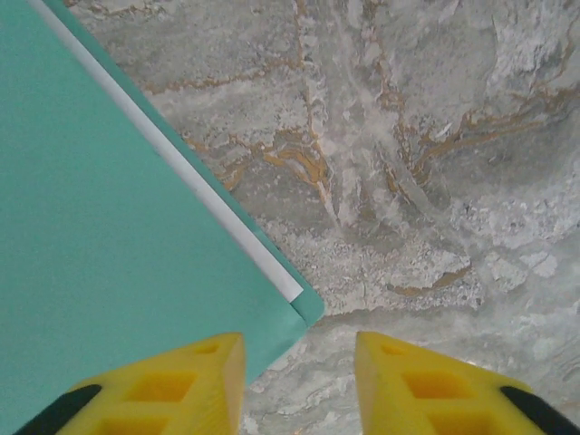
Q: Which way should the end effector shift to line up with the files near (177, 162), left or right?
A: left
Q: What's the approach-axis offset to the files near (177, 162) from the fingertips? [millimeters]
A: 89
